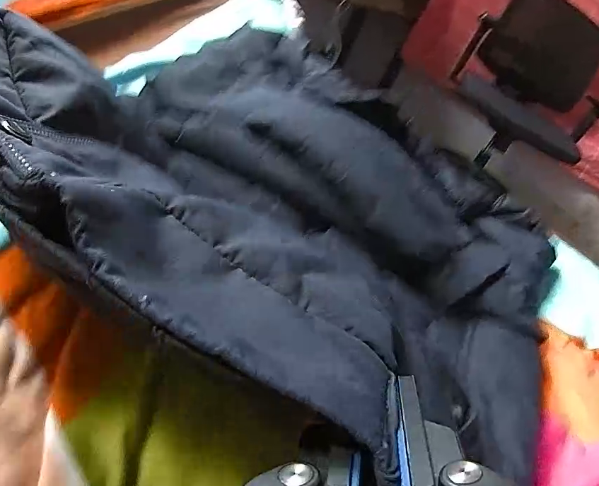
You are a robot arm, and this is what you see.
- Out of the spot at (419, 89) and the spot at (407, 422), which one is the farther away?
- The spot at (419, 89).
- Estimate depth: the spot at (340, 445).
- About 90mm from the camera.
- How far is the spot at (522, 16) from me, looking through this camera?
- Looks like 1340mm.
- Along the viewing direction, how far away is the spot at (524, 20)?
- Roughly 1342mm.
